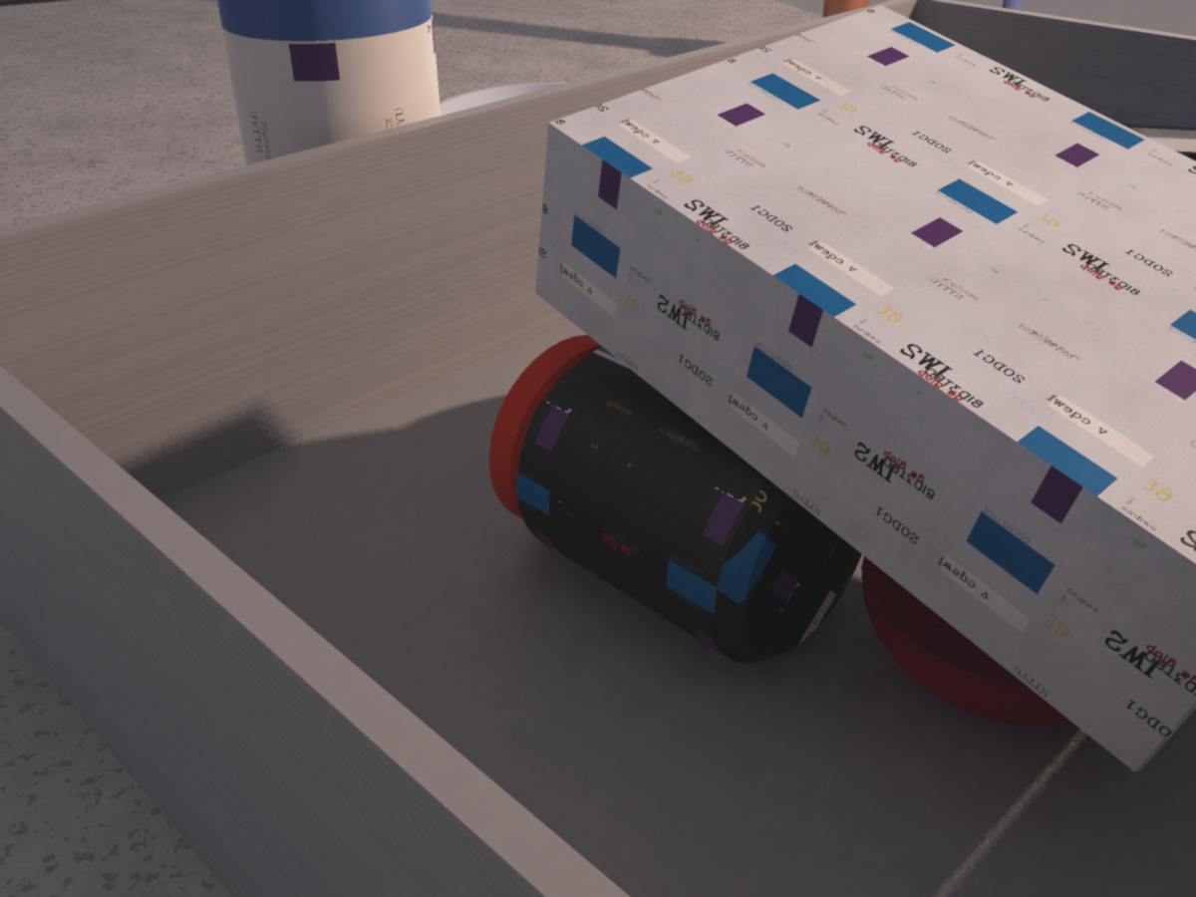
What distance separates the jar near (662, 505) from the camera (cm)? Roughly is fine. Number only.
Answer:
34
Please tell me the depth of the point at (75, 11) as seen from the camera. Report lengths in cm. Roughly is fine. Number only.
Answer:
128
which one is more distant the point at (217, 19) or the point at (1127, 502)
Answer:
point at (217, 19)
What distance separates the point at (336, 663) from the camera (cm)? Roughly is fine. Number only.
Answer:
20
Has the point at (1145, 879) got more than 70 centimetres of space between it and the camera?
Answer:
no
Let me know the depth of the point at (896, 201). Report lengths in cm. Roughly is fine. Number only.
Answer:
31
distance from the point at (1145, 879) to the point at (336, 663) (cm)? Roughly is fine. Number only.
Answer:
22
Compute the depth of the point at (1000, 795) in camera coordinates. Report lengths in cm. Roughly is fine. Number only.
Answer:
32
